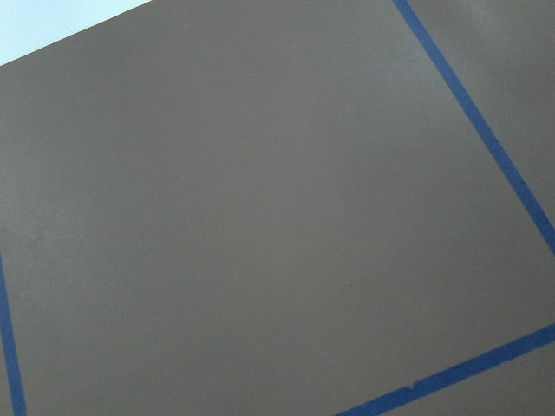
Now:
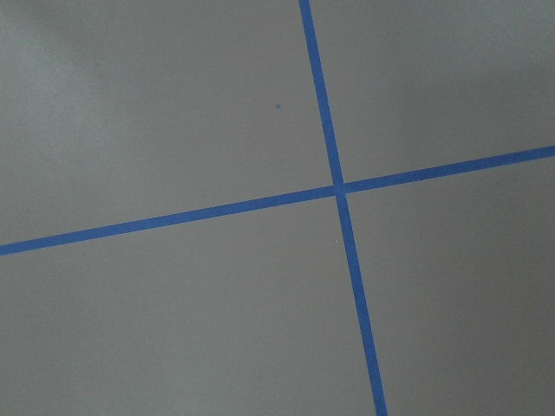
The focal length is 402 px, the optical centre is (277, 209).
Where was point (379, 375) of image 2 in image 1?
out of view
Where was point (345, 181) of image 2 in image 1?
out of view
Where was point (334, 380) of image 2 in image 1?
out of view
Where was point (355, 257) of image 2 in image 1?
out of view
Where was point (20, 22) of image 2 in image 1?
out of view
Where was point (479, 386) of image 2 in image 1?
out of view
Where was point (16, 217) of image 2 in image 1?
out of view
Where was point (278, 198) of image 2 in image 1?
out of view
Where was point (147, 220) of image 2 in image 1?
out of view
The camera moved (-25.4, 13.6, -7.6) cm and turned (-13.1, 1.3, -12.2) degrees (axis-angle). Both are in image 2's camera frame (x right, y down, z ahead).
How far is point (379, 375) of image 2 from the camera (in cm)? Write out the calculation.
Same point in image 1: out of view, so can't triangulate
Depth ≈ 36.7 cm
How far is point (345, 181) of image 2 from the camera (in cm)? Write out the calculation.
Same point in image 1: out of view, so can't triangulate
Depth ≈ 38.2 cm
